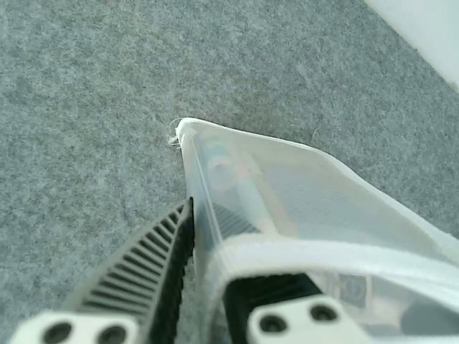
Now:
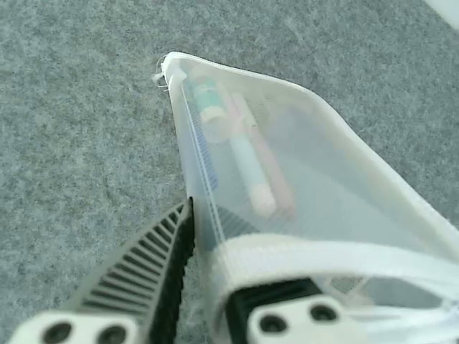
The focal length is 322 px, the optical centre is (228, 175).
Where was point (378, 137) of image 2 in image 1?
[376, 177]
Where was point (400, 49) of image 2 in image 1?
[398, 98]
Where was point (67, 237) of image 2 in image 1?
[82, 254]
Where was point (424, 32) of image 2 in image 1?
[420, 84]
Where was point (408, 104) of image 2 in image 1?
[404, 148]
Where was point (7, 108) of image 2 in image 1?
[39, 129]
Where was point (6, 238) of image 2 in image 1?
[25, 251]
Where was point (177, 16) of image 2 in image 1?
[200, 56]
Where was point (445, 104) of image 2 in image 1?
[438, 150]
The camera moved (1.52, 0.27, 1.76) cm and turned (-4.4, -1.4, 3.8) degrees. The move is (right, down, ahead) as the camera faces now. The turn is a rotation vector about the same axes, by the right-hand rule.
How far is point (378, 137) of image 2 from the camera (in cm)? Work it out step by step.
In image 1: (376, 177)
Lens distortion: small
With the camera's turn undone = (376, 177) rotated by (4.4, 1.4, -3.8) degrees = (385, 142)
Parallax in x = 385 - 378 = 7 px, too small to triangulate
Depth by eye ≈ 30.9 cm
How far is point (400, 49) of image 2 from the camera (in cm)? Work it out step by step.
In image 1: (398, 98)
Lens distortion: small
With the camera's turn undone = (398, 98) rotated by (4.4, 1.4, -3.8) degrees = (406, 58)
Parallax in y = 58 - 49 = 9 px, too small to triangulate
Depth by eye ≈ 32.3 cm
